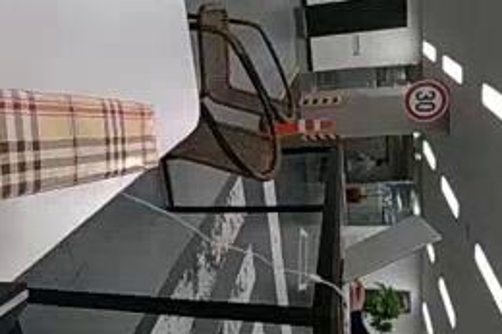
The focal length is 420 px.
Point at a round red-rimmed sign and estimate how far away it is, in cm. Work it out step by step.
Pixel: (429, 95)
Edges: (406, 100), (448, 100)
Apparent size = 448 − 406 = 42 px
Actual size ≈ 42.8 cm
Distance = focal length × actual size / apparent size = 420 × 42.8 / 42 = 428.0 cm
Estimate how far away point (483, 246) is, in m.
5.717
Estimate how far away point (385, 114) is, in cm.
775.4
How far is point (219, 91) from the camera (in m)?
1.894
